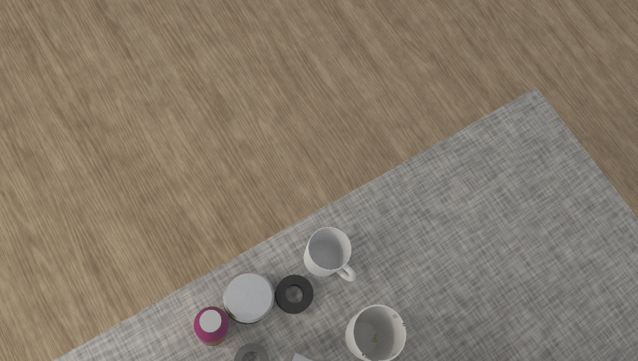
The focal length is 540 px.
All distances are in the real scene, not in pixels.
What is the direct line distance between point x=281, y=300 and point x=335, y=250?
13.5 cm
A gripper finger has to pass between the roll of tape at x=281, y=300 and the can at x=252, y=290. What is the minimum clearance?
0.4 cm
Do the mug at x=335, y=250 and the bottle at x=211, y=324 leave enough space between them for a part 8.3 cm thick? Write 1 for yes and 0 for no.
1
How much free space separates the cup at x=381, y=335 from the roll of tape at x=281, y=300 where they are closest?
7.2 cm
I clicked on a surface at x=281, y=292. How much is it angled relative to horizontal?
1°
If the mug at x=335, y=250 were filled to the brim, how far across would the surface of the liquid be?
7.2 cm
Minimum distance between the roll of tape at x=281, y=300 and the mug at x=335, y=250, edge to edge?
1.7 cm
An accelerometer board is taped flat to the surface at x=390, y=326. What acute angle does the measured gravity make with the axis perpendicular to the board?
84°
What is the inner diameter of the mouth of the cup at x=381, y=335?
8.1 cm
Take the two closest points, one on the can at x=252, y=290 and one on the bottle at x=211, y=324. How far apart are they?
0.8 cm
